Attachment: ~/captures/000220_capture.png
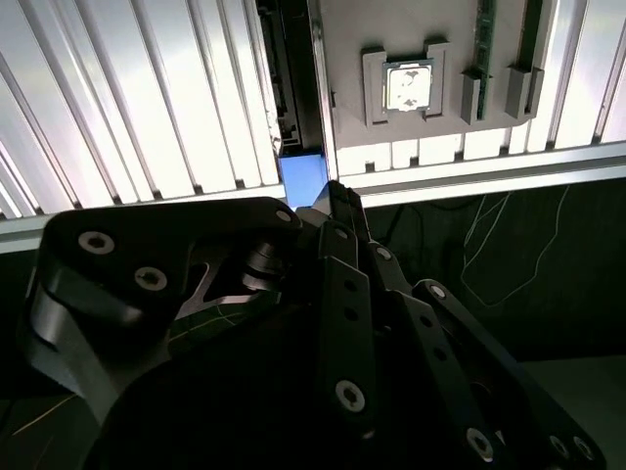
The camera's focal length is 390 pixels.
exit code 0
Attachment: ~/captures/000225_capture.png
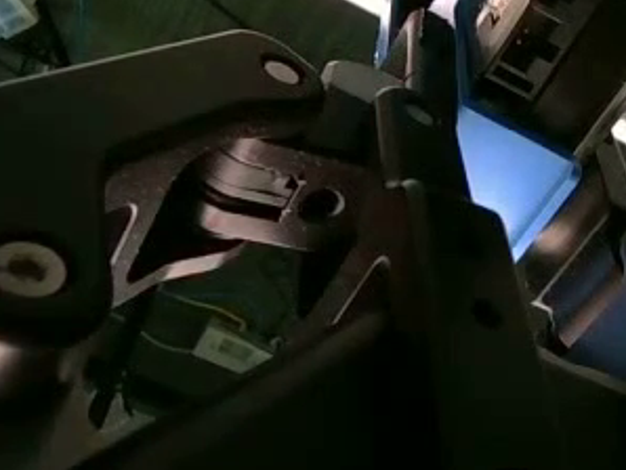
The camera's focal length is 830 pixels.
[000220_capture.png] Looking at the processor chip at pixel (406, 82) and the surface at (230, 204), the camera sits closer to the surface at (230, 204).
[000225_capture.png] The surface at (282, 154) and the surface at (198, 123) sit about 15 millimeters from each other.
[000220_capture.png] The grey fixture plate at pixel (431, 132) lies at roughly 325 millimeters from the camera.
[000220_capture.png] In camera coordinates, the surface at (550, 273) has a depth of 1550 millimeters.
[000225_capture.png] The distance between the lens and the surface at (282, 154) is 108 millimeters.
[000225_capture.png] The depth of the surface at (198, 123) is 97 millimeters.
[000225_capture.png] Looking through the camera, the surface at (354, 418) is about 77 millimeters away.
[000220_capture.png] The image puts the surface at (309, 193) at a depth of 184 millimeters.
